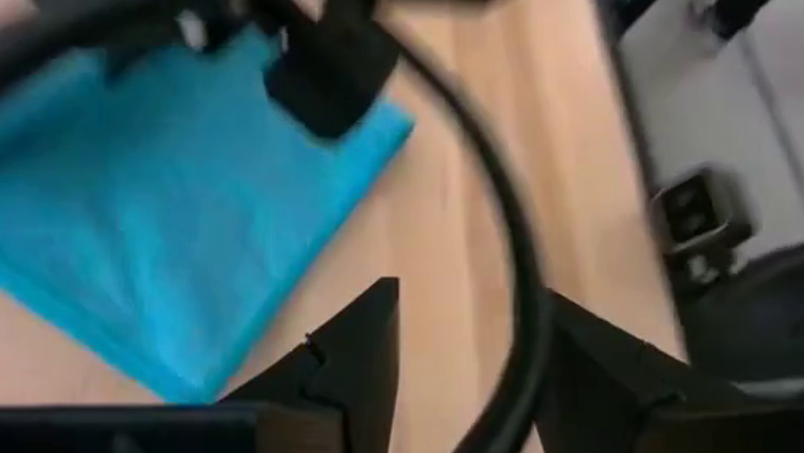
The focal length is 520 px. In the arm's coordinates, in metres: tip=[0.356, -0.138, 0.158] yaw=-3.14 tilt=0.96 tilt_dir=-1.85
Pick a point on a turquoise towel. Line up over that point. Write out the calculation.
Turquoise towel: pixel (137, 197)
Where the gripper would land: (316, 415)
Error right in the image: about -0.092 m
Error up in the image: about 0.085 m
Image right, in the arm's axes = (cos(yaw), sin(yaw)) = (cos(-3.14), sin(-3.14)) = (-1.000, -0.002)
Image up, in the arm's axes = (-sin(yaw), cos(yaw)) = (0.002, -1.000)
Move = error right * image right + error up * image up = -0.092 * (-1.000, -0.002) + 0.085 * (0.002, -1.000) = (0.092, -0.085) m
Target = tip + move = (0.356, -0.138) + (0.092, -0.085) = (0.448, -0.223) m
Distance to move = sqrt(0.092^2 + (-0.085)^2) = 0.125 m
Lined up to begin with (within 0.02 m)? 0.125 >= 0.02, so no
